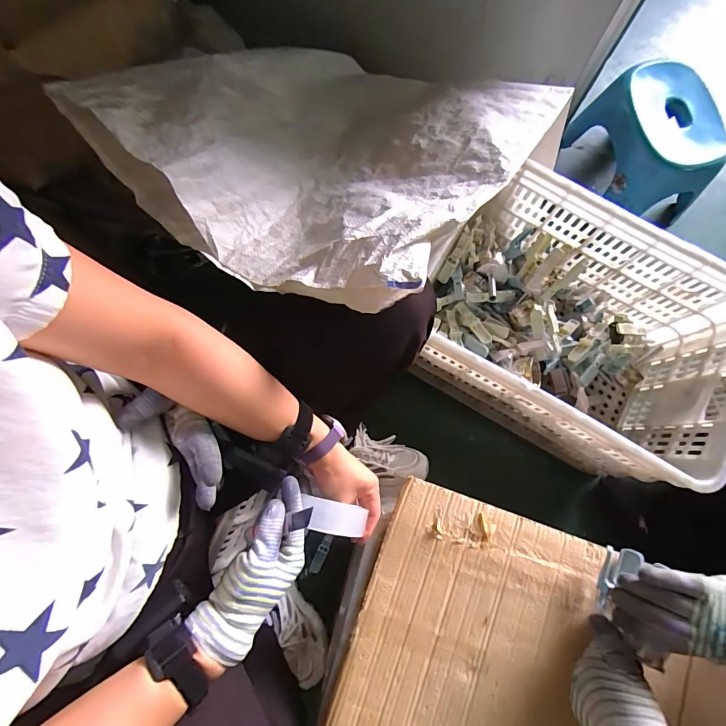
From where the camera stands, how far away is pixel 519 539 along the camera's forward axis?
20.01 inches

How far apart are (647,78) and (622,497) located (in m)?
0.83

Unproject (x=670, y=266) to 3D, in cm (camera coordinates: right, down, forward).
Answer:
(52.4, -16.3, 65.1)

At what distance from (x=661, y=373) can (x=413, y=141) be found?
670mm

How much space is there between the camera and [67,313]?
265 millimetres

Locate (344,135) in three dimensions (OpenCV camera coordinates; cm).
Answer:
(-3.0, -36.5, 63.8)

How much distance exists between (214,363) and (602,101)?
98.0 centimetres

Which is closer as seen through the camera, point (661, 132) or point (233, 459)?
point (233, 459)

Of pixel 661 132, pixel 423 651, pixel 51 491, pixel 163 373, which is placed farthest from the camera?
pixel 661 132

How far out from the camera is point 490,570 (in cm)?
49.5

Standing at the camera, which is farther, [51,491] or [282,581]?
[282,581]

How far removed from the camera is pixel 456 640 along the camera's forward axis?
48.3cm

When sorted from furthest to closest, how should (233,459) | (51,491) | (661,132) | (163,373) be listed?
(661,132), (233,459), (163,373), (51,491)

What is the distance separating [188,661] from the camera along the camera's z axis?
13.50 inches

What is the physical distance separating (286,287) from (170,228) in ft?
0.55

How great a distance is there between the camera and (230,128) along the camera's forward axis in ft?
1.74

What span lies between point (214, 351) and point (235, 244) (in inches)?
7.61

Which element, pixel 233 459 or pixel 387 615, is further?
pixel 387 615

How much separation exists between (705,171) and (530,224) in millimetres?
388

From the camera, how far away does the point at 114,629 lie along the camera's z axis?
348 mm

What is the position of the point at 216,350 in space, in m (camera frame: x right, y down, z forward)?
(-0.135, -0.011, 0.369)

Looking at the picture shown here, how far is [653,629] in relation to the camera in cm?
39.6

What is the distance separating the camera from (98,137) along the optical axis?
453 mm
